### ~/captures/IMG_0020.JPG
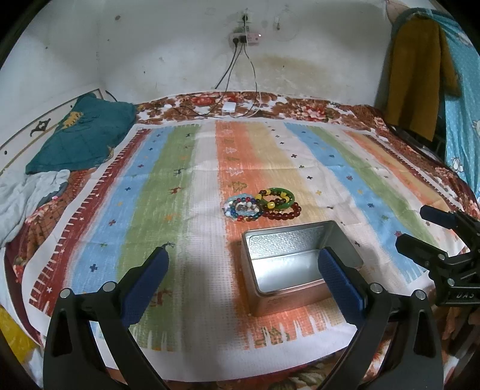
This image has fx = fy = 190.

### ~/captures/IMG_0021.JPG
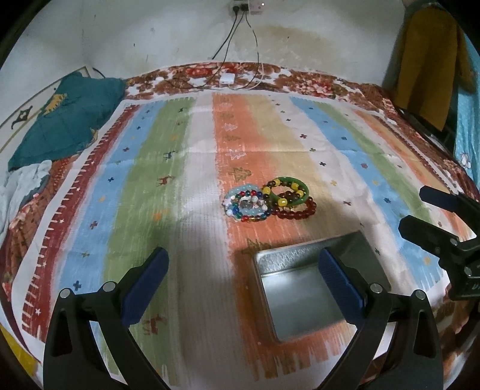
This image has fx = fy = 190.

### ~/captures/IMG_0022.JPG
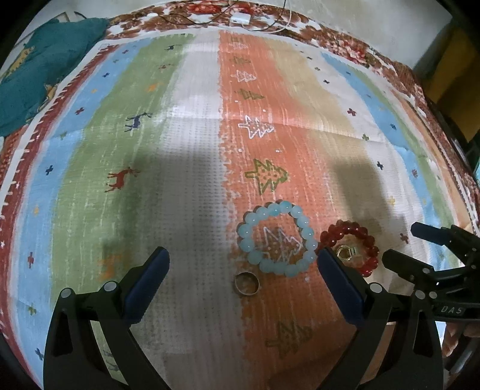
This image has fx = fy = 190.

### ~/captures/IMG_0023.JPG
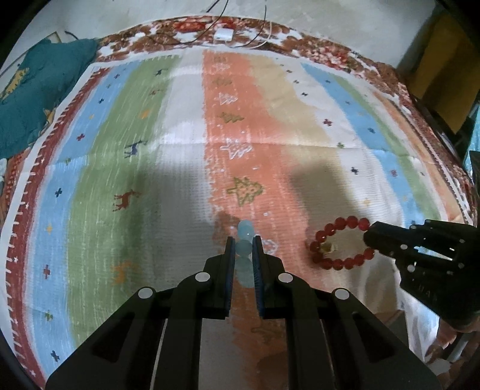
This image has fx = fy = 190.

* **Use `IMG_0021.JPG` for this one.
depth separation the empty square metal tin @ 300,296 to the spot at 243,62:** 636 millimeters
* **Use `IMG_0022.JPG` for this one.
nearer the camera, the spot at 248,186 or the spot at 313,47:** The spot at 248,186
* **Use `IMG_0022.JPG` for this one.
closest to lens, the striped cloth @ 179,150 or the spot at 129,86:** The striped cloth @ 179,150
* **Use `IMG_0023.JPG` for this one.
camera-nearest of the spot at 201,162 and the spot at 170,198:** The spot at 170,198
